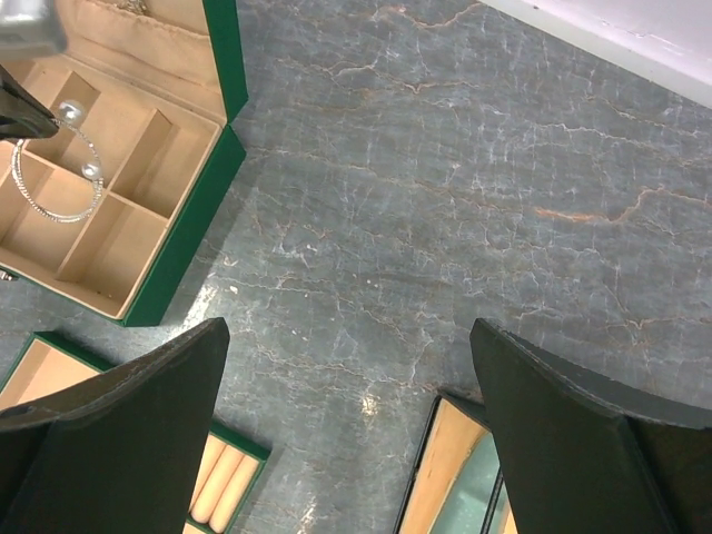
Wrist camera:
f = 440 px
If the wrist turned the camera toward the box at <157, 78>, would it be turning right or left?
Left.
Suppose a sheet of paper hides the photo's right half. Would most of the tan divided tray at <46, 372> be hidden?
No.
